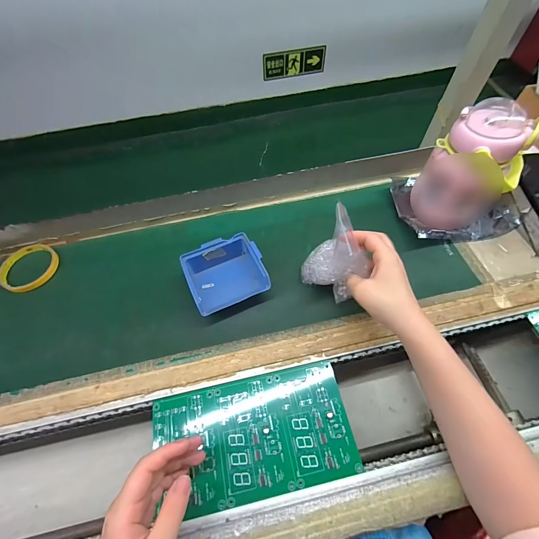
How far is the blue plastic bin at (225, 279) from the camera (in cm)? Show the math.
Endpoints: (188, 287), (262, 256)
True span ≈ 11.6 cm
Span in pixels = √((262 − 188)² + (287 − 256)²) = 80 px
Focal length ≈ 300 px
Depth = focal length × true span / span in pixels = 300 × 11.6 / 80 = 43.5 cm
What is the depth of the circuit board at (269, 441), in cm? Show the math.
Endpoints: (153, 448), (340, 396)
True span ≈ 23.1 cm
Span in pixels = √((340 − 153)² + (448 − 396)²) = 194 px
Depth = focal length × true span / span in pixels = 300 × 23.1 / 194 = 35.7 cm
